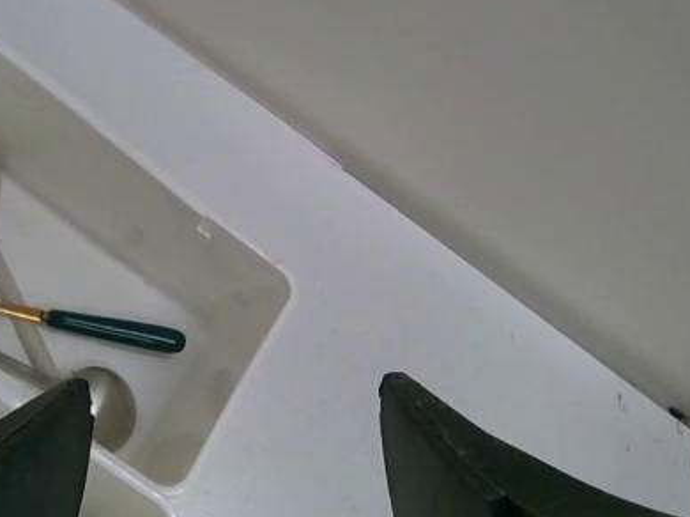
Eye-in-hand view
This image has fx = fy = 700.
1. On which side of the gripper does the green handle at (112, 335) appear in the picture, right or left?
left
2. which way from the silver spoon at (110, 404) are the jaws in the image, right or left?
right
